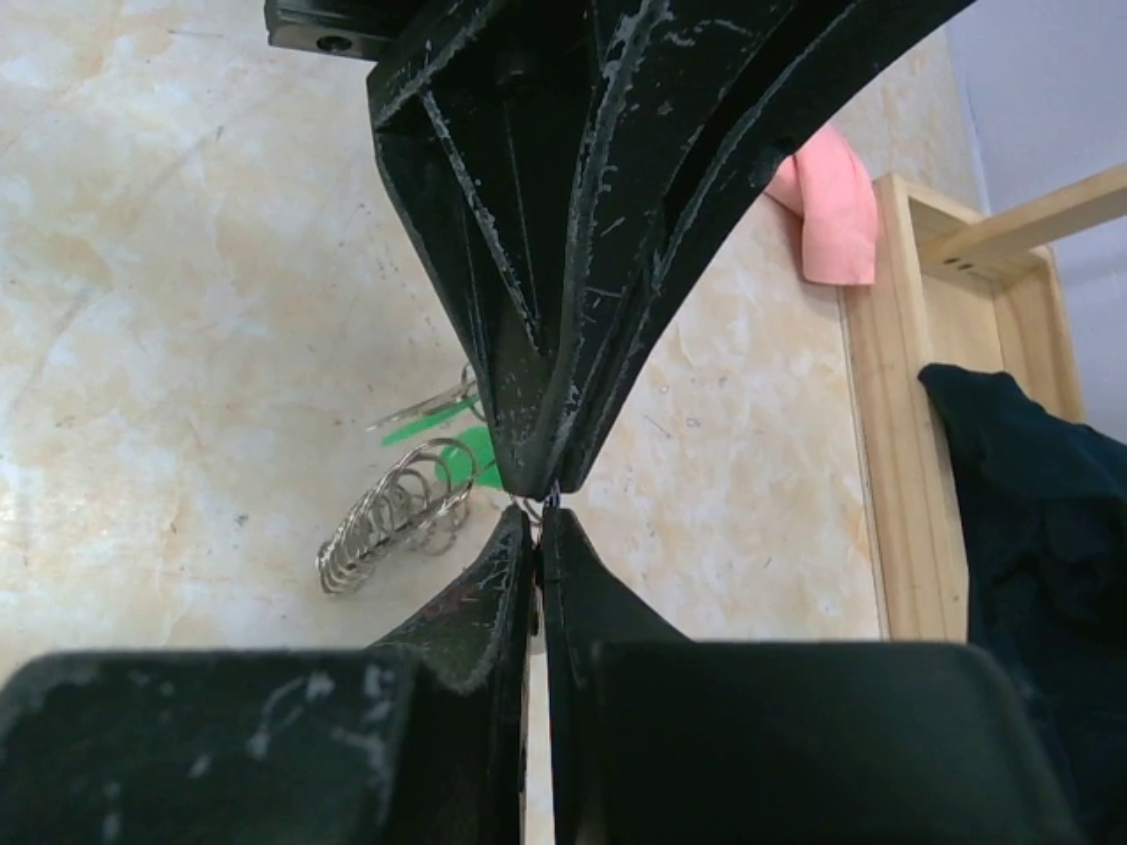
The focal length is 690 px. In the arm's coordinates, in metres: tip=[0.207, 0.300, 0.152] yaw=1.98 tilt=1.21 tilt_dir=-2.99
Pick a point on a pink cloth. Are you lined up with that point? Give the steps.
Pink cloth: at (823, 183)
Where the gripper would land if it went straight down: (339, 558)
Offset right in the image ≈ 0.267 m
Offset up in the image ≈ 0.238 m
Image right, in the arm's axes = (cos(yaw), sin(yaw)) = (cos(1.98), sin(1.98)) = (-0.398, 0.917)
Image up, in the arm's axes = (-sin(yaw), cos(yaw)) = (-0.917, -0.398)
Move = offset right × image right + offset up × image up = 0.267 × (-0.398, 0.917) + 0.238 × (-0.917, -0.398) = (-0.325, 0.150) m
Goal = tip + move = (0.207, 0.300) + (-0.325, 0.150) = (-0.118, 0.450) m
Length of the move = √((-0.325)² + 0.150²) = 0.358 m
Lined up (within 0.02 m)? 0.358 ≥ 0.02, so no
